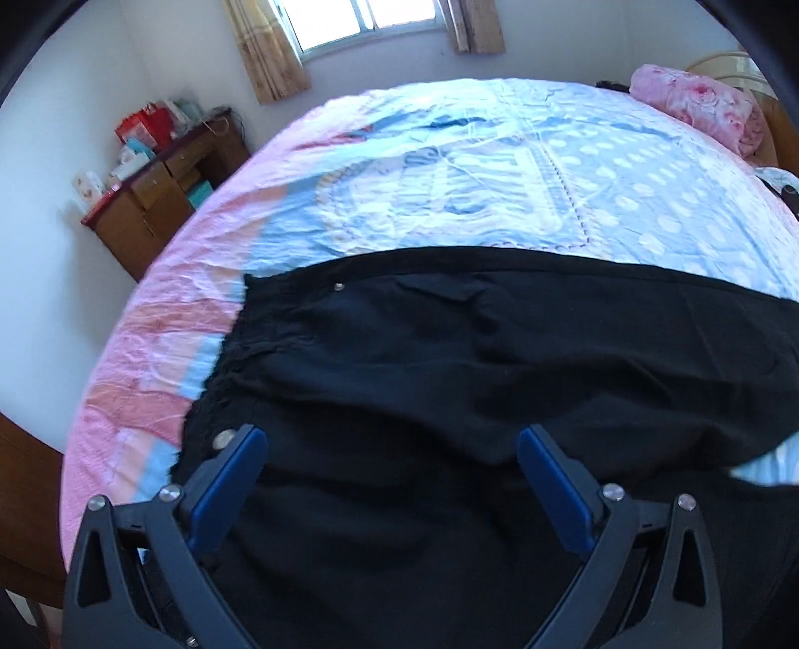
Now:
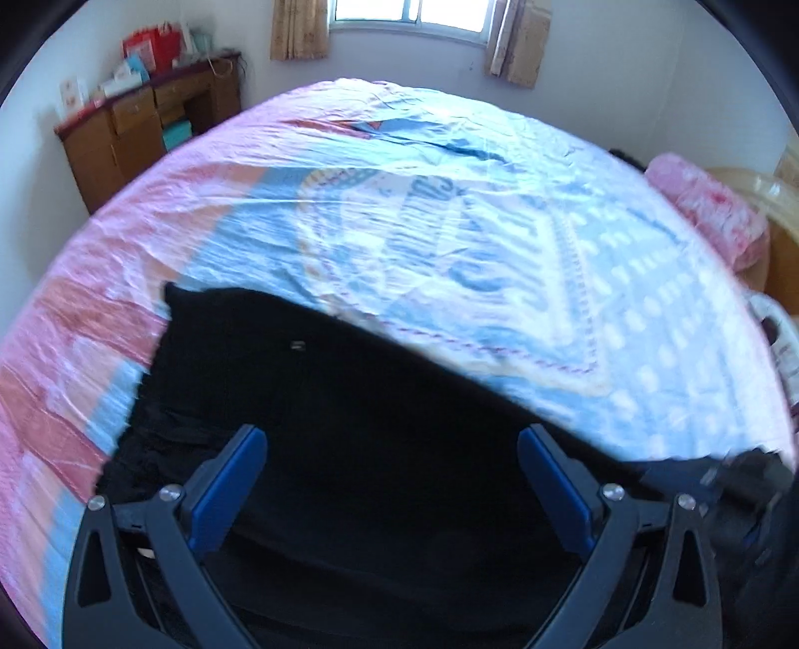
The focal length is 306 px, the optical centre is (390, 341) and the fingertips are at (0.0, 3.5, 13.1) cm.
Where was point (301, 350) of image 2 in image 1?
[342, 289]
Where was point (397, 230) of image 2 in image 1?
[398, 194]
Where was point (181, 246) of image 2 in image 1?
[235, 253]
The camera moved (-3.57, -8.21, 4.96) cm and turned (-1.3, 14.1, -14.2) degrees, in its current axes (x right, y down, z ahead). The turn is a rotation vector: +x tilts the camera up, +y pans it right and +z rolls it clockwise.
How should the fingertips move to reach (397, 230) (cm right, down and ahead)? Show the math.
Match in image 1: (398, 194)
Lens distortion: too large to triangulate
Depth by eye ~ 29.1 cm
Right of the camera ~ 0.7 cm
Down from the camera ~ -11.0 cm
From the fingertips = (right, down, depth) - fingertips = (0.7, -11.0, 29.1) - (0.0, 3.5, 13.1) = (0.7, -14.5, 16.0) cm
If I closed now, would that point be between the fingertips? no
